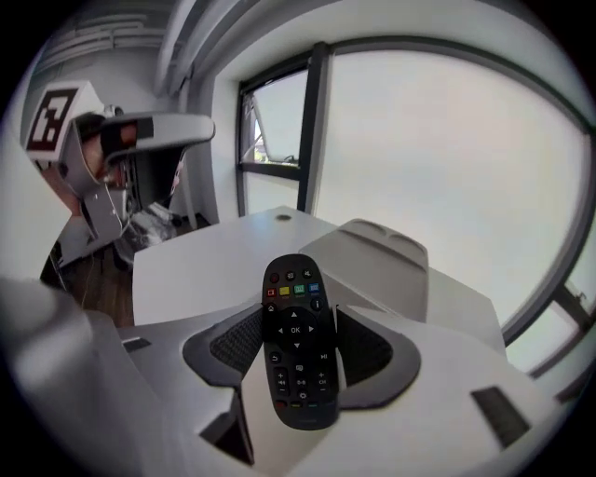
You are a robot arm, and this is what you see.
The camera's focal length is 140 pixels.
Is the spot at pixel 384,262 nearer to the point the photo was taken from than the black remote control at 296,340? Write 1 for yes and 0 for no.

0

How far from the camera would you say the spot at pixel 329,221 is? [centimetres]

93.4 centimetres.

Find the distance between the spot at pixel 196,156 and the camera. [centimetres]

144.6 centimetres.

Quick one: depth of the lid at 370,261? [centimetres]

21.2 centimetres.

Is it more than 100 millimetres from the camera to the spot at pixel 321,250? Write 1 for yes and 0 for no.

1

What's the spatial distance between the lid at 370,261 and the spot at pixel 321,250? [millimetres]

81 millimetres.

